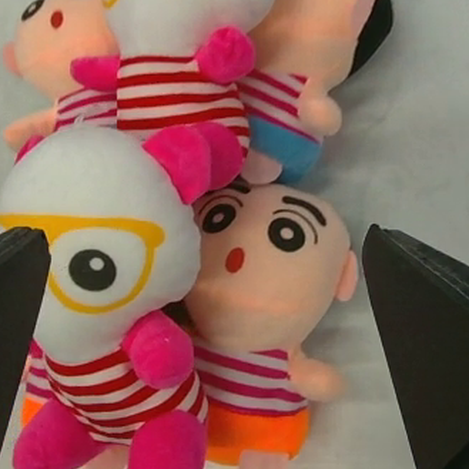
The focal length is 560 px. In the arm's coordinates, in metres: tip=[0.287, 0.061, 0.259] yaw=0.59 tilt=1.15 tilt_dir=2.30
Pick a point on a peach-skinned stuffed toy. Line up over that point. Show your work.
Peach-skinned stuffed toy: at (280, 260)
Spot straight below the gripper: (286, 274)
Offset right in the picture ≈ -0.004 m
Offset up in the picture ≈ 0.007 m
Picture right, in the arm's axes = (cos(yaw), sin(yaw)) = (cos(0.59), sin(0.59)) = (0.831, 0.556)
Picture up, in the arm's axes = (-sin(yaw), cos(yaw)) = (-0.556, 0.831)
Move = offset right × picture right + offset up × picture up = -0.004 × (0.831, 0.556) + 0.007 × (-0.556, 0.831) = (-0.007, 0.004) m
New position = tip + move = (0.287, 0.061) + (-0.007, 0.004) = (0.280, 0.065) m
Distance to move = √((-0.007)² + 0.004²) = 0.008 m
Lined up before moving (within 0.02 m)? 0.008 < 0.02, so yes
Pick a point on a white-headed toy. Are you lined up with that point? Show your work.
White-headed toy: at (120, 385)
Spot straight below the gripper: (286, 274)
Offset right in the picture ≈ -0.076 m
Offset up in the picture ≈ -0.056 m
Picture right, in the arm's axes = (cos(yaw), sin(yaw)) = (cos(0.59), sin(0.59)) = (0.831, 0.556)
Picture up, in the arm's axes = (-sin(yaw), cos(yaw)) = (-0.556, 0.831)
Move = offset right × picture right + offset up × picture up = -0.076 × (0.831, 0.556) + (-0.056) × (-0.556, 0.831) = (-0.032, -0.089) m
New position = tip + move = (0.287, 0.061) + (-0.032, -0.089) = (0.255, -0.028) m
Distance to move = √((-0.032)² + (-0.089)²) = 0.095 m
Lined up (within 0.02 m)? 0.095 ≥ 0.02, so no
